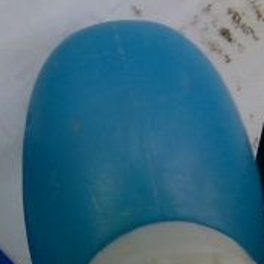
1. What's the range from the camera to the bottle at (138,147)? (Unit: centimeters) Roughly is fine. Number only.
6
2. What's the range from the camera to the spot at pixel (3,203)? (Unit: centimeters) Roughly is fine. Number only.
23
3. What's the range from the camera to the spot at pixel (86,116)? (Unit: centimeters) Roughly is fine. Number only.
7
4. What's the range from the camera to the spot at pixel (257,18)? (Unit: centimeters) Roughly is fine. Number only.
23
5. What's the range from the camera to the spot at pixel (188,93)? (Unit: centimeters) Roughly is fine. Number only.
7
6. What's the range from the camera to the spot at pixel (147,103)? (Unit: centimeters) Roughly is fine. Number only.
7
